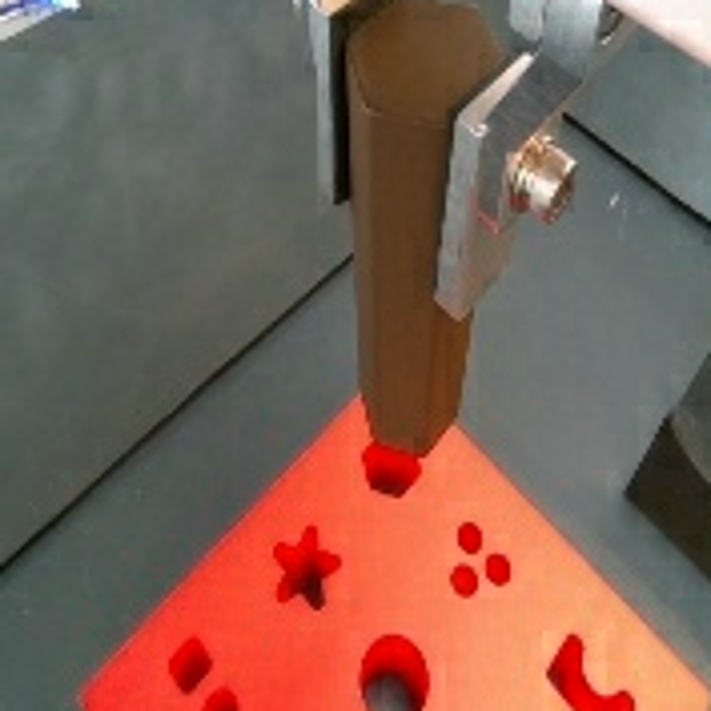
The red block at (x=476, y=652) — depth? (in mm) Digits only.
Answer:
328
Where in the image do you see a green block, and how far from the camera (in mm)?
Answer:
no green block visible
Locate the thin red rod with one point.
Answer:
can't see any thin red rod
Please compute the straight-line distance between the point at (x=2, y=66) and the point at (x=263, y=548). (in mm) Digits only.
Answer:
266
